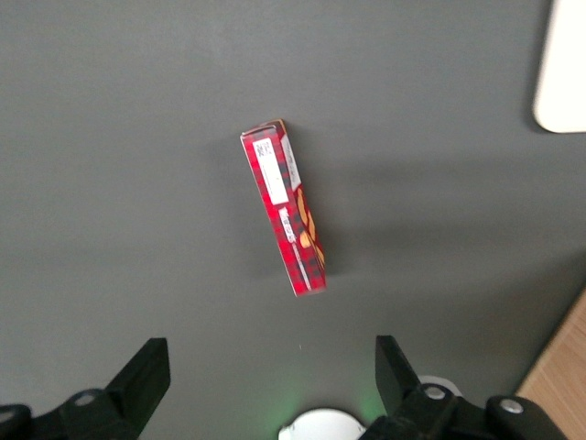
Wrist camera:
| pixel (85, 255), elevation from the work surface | 0 millimetres |
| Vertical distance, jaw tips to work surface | 363 millimetres |
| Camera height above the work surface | 493 millimetres |
